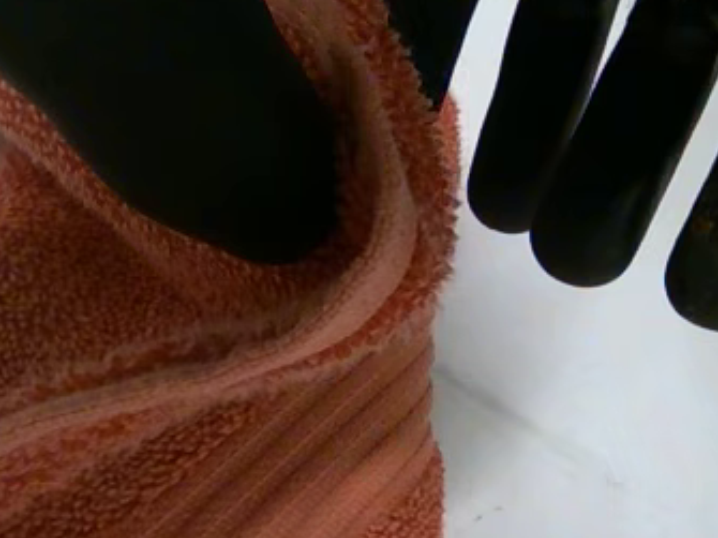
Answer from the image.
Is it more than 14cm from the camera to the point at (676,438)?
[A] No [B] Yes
B
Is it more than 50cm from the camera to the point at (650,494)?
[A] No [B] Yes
A
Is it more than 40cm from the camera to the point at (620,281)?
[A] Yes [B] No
B
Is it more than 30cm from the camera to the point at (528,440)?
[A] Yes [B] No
B
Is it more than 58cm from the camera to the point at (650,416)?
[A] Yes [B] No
B
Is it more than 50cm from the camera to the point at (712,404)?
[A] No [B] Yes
A
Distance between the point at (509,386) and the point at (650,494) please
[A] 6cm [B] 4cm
A
